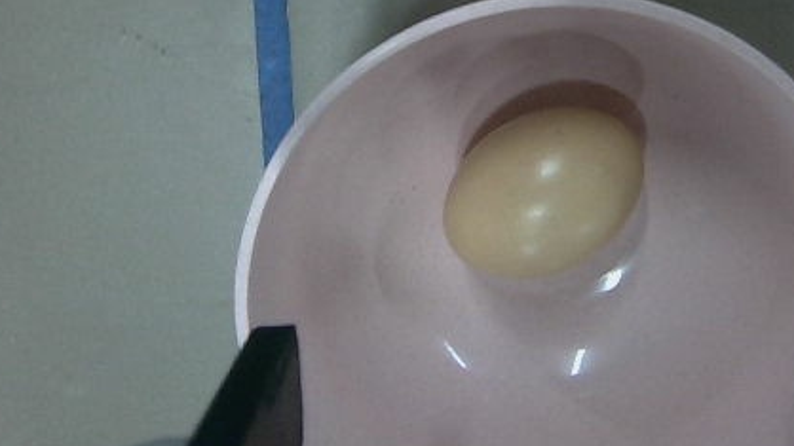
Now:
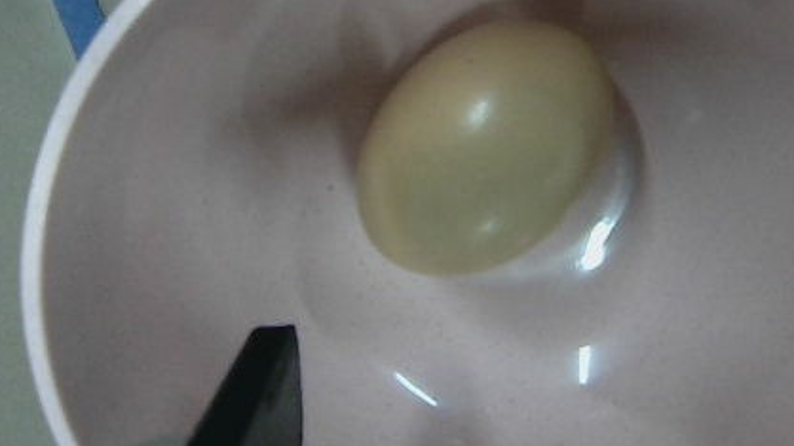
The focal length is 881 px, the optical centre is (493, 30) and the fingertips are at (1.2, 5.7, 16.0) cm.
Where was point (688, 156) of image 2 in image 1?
[680, 236]
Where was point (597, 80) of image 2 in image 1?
[637, 167]
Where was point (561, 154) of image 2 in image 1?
[599, 213]
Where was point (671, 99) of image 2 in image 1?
[679, 191]
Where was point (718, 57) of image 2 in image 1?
[722, 172]
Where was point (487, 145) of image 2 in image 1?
[552, 193]
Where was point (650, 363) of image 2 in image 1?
[610, 377]
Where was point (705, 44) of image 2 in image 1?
[715, 161]
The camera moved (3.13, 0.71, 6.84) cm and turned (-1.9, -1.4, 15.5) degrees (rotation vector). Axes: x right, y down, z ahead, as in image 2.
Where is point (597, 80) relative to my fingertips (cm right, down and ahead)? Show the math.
Match in image 1: (637, 167)
Lens distortion: small
Without the rotation = (637, 167) rotated by (1.9, 1.4, -15.5) degrees = (686, 92)
Shift in x = 686 - 597 = 89 px
Pixels from centre = 686 - 493 = 193 px
Depth = (focal length * move right - pixels from centre * move ahead) / shift = (881 * 3.13 - 193 * 6.84) / 89 = (2757.53 - 1320.12) / 89 = 1437.41 / 89 = 16.2 cm
Right of the camera = (x - centre x) * depth / focal length = (597 - 493) * 16.2 / 881 = 1.9 cm
Down from the camera = (y - centre y) * depth / focal length = (80 - 30) * 16.2 / 881 = 0.9 cm
From the fingertips = (right, down, depth) - fingertips = (1.9, 0.9, 16.2) - (1.2, 5.7, 16.0) = (0.7, -4.8, 0.2) cm
Would the fingertips close on that exact spot? no
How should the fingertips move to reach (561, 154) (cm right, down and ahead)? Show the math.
Match in image 1: (599, 213)
Lens distortion: small
Without the rotation = (599, 213) rotated by (1.9, 1.4, -15.5) degrees = (661, 146)
Shift in x = 661 - 561 = 100 px
Pixels from centre = 661 - 493 = 168 px
Depth = (focal length * move right - pixels from centre * move ahead) / shift = (881 * 3.13 - 168 * 6.84) / 100 = (2757.53 - 1149.12) / 100 = 1608.41 / 100 = 16.1 cm
Right of the camera = (x - centre x) * depth / focal length = (561 - 493) * 16.1 / 881 = 1.2 cm
Down from the camera = (y - centre y) * depth / focal length = (154 - 30) * 16.1 / 881 = 2.3 cm
From the fingertips = (right, down, depth) - fingertips = (1.2, 2.3, 16.1) - (1.2, 5.7, 16.0) = (0.0, -3.4, 0.1) cm
Would the fingertips close on that exact spot? no
